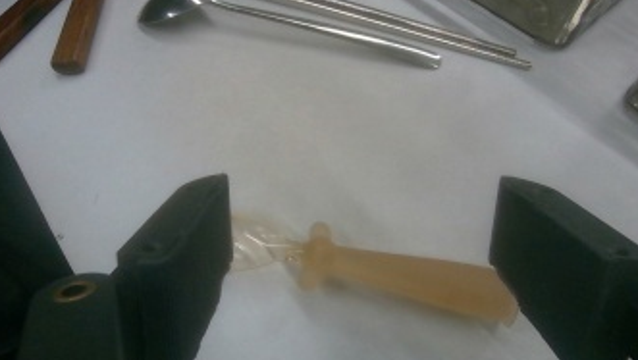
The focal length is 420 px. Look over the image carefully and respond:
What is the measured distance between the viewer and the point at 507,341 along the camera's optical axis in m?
0.153

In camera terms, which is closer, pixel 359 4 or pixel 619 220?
pixel 619 220

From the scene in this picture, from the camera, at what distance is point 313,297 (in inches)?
6.55

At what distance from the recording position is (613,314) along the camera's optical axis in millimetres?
68

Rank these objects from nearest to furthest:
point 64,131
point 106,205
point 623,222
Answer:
point 623,222
point 106,205
point 64,131

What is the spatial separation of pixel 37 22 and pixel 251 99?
0.505ft

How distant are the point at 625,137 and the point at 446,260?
10.9cm

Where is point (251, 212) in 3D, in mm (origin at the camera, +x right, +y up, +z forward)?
(-30, -14, 186)

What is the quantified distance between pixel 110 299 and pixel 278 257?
11.3 centimetres

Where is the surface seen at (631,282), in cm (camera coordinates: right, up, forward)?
(5.0, -1.6, 6.7)

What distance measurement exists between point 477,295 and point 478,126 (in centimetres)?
8.6

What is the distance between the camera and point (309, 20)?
0.233 metres

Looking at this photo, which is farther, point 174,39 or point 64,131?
point 174,39

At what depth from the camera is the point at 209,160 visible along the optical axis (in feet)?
0.656

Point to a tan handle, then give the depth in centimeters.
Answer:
(417, 280), 15.4 centimeters

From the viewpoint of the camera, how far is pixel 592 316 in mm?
69

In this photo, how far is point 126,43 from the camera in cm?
24.2

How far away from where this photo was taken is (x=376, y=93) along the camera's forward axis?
0.692ft
